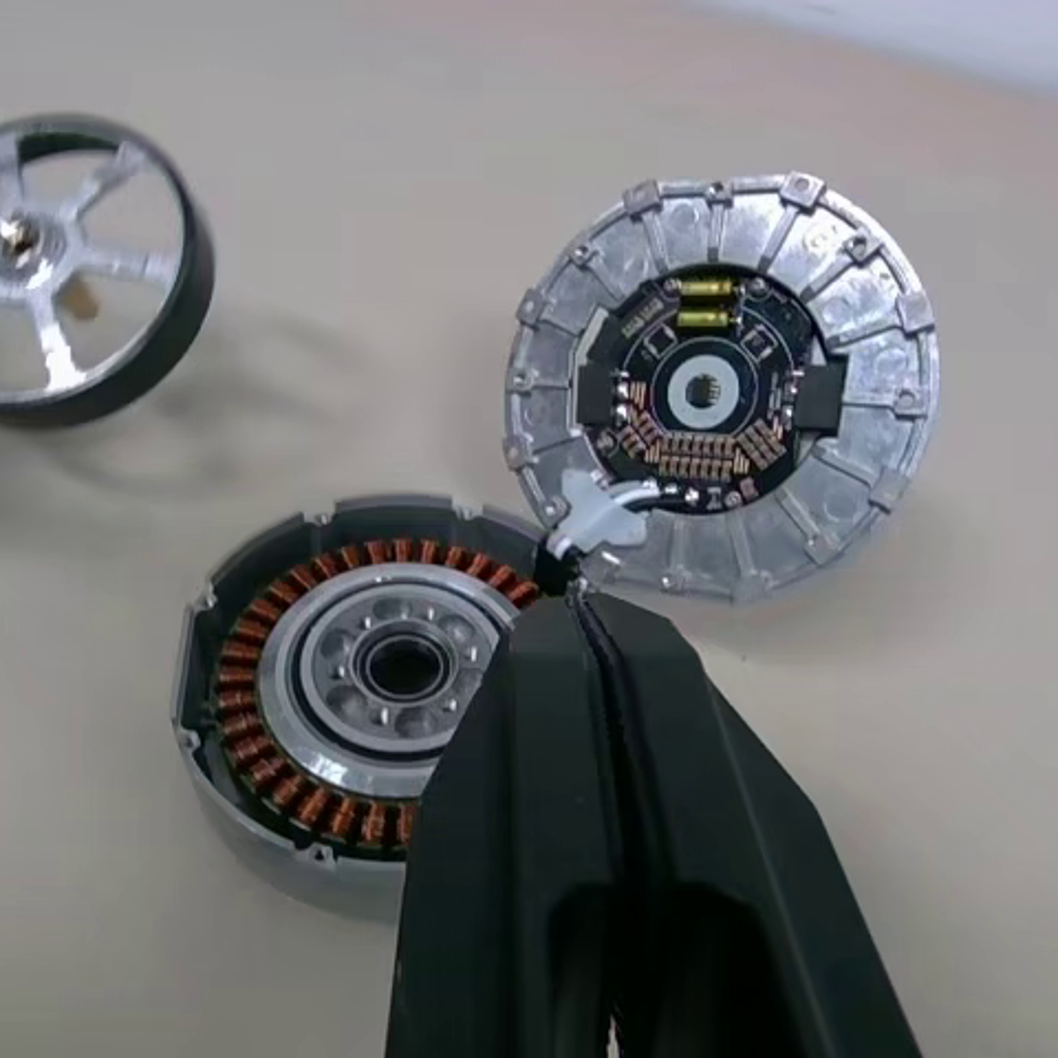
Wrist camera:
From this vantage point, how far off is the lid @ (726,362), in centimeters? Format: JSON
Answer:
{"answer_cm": 19.1}
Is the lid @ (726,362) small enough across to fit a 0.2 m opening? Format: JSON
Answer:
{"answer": true}
